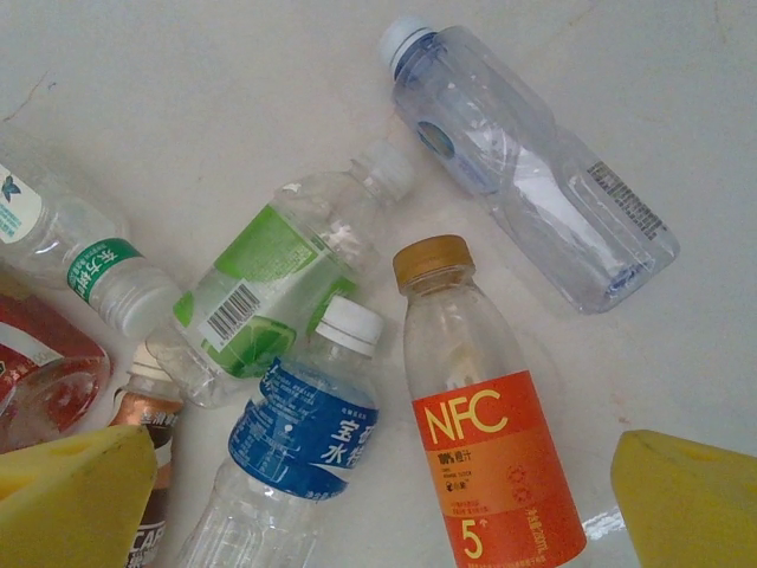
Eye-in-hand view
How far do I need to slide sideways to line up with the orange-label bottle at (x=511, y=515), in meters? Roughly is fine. right: 0.05 m
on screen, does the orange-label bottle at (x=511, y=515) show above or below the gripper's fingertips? below
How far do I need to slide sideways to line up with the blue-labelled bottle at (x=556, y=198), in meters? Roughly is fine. right: 0.08 m
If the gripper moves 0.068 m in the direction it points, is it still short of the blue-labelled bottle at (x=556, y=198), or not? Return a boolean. true
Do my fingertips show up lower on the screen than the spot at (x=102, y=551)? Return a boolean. false
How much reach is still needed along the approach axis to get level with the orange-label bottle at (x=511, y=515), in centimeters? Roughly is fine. approx. 5 cm
